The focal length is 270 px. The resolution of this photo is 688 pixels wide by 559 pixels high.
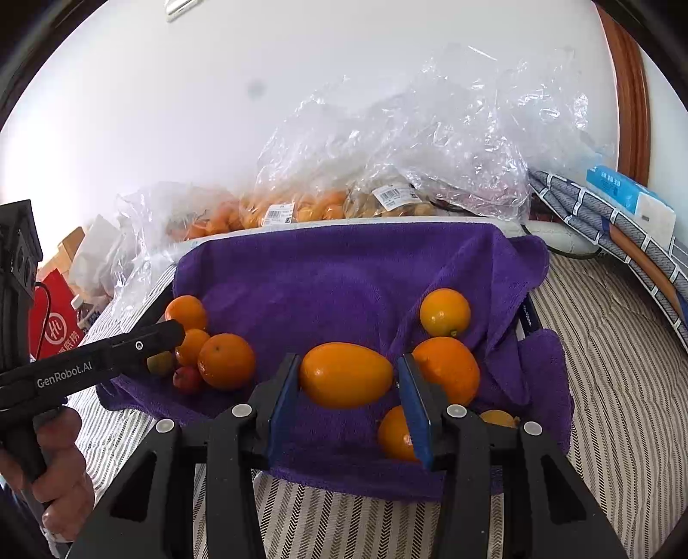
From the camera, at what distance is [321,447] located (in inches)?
4.95

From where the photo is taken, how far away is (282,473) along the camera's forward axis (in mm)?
107

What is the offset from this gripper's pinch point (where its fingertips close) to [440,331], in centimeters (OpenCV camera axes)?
(5.6, -1.2, 2.9)

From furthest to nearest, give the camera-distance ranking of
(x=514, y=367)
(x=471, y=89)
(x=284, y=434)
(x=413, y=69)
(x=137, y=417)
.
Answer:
(x=413, y=69) > (x=471, y=89) > (x=137, y=417) > (x=514, y=367) > (x=284, y=434)

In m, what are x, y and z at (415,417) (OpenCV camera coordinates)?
(0.023, 0.043, 0.082)

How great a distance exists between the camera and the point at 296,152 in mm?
350

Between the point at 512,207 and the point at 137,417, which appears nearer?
the point at 137,417

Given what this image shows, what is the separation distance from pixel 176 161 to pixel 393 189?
437mm

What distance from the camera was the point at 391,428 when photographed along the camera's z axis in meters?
0.107

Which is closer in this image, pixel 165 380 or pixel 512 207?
pixel 165 380

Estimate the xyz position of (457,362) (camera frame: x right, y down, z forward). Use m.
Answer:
(0.051, 0.033, 0.113)

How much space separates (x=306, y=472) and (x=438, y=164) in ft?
1.010

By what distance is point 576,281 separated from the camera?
18.7 centimetres

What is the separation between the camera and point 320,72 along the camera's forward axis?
0.291 m

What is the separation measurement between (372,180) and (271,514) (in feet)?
1.088

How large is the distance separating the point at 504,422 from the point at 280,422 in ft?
0.317

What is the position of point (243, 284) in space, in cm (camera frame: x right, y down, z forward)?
(-11.0, -0.8, 26.2)

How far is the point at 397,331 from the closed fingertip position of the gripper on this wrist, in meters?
0.056

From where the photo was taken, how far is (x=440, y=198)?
25.5cm

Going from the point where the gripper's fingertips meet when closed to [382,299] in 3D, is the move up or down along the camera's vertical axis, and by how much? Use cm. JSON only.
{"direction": "up", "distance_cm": 3.1}

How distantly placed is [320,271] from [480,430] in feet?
0.680

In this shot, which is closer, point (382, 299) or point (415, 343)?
point (415, 343)

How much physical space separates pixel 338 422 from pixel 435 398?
0.242 feet

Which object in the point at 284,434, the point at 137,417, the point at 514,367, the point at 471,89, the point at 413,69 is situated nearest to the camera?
the point at 284,434

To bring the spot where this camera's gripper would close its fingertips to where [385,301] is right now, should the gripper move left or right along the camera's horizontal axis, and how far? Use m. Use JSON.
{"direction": "right", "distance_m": 0.026}

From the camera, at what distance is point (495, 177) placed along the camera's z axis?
0.224 metres

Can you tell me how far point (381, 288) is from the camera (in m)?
0.209
